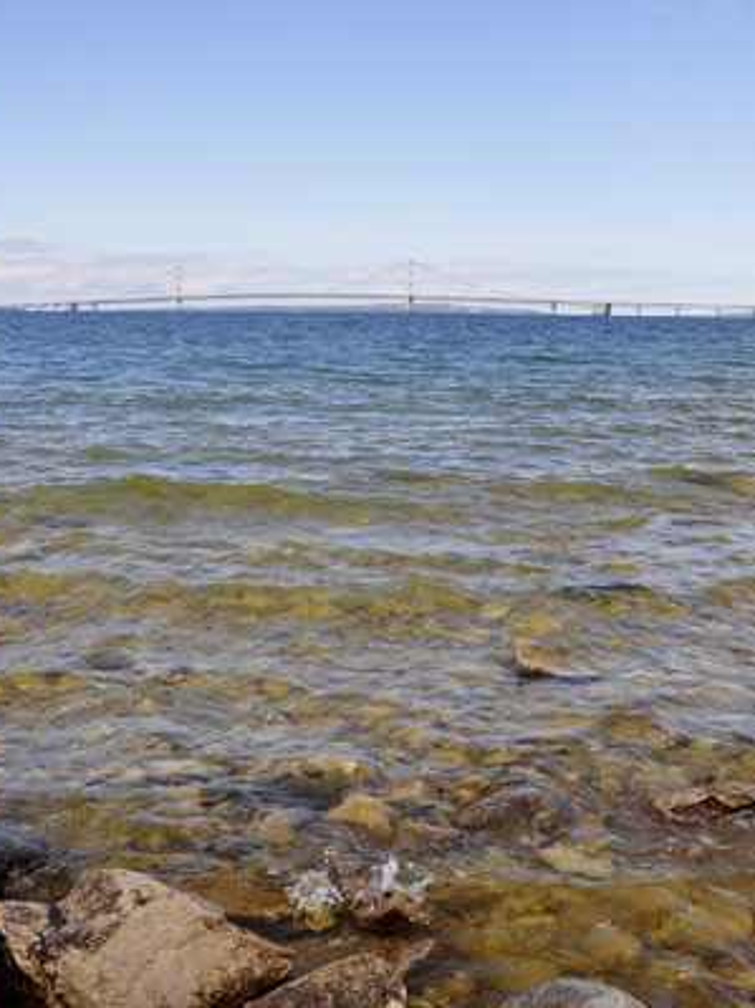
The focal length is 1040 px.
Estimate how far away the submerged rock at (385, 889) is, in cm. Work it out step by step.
Edges: (326, 858), (432, 927)
True size ≈ 47.0 cm
Apparent size = sqrt((432 - 326)^2 + (927 - 858)^2) = 126 px
Depth = focal length * true size / apparent size = 1040 * 47.0 / 126 = 387.9 cm
